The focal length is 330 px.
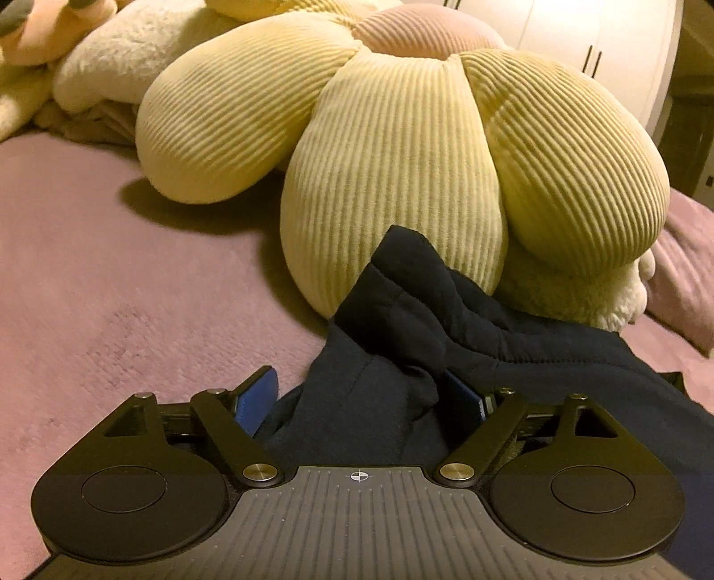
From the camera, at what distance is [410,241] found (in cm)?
14.4

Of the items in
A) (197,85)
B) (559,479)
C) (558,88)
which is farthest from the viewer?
(197,85)

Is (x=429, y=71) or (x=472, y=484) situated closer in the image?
(x=472, y=484)

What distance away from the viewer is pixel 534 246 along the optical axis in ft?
0.582

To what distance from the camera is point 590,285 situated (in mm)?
185

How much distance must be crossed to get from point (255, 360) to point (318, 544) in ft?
0.418

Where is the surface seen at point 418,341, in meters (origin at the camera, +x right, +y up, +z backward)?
(0.025, -0.020, -0.139)

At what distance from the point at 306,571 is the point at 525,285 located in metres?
0.203

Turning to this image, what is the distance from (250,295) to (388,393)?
0.111 metres

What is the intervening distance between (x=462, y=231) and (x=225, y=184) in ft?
0.540

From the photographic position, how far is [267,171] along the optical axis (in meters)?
0.224

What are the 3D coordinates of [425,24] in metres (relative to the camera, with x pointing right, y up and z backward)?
(0.055, 0.220, -0.202)

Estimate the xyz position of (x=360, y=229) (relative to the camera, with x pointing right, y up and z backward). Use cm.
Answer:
(0.1, 3.4, -17.4)

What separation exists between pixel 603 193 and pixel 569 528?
0.176m

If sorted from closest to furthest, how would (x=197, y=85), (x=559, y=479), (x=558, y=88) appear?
(x=559, y=479), (x=558, y=88), (x=197, y=85)

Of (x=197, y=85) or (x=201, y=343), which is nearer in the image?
(x=201, y=343)

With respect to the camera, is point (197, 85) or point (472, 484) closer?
point (472, 484)

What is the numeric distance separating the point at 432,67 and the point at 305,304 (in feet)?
0.593

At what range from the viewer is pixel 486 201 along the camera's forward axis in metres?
0.171

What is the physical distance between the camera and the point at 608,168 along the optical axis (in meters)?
0.141

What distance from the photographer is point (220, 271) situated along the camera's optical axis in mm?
207

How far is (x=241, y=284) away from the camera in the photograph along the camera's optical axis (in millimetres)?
204

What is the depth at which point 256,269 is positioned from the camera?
22.0 centimetres
